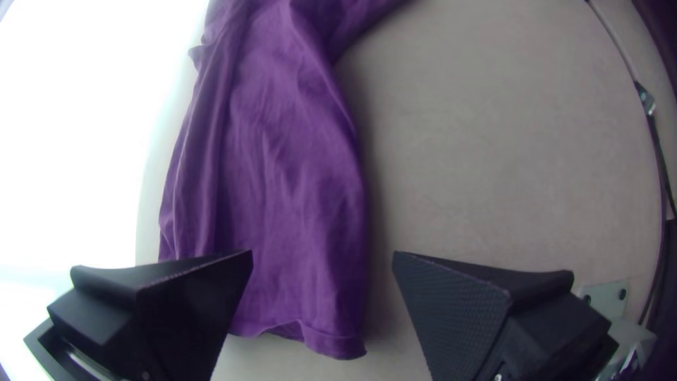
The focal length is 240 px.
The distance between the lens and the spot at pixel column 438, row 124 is 14 cm.
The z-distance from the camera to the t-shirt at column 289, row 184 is 18 cm.
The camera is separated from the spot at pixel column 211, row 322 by 7 cm.
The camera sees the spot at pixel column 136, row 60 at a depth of 48 cm.
